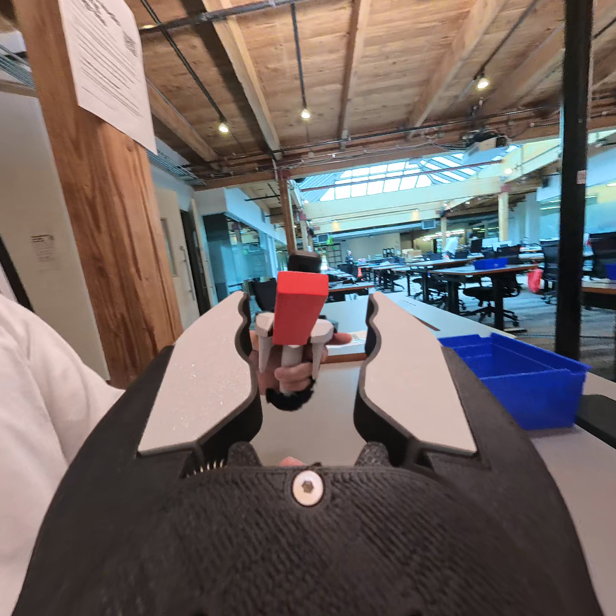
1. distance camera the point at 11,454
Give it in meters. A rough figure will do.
About 0.25 meters
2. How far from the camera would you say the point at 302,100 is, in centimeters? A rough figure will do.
About 373 centimeters
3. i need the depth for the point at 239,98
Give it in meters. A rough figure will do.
About 3.50 meters
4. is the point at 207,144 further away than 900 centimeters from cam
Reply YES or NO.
NO
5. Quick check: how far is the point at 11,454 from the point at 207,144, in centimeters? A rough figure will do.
About 528 centimeters
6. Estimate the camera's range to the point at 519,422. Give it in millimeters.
About 408 millimeters
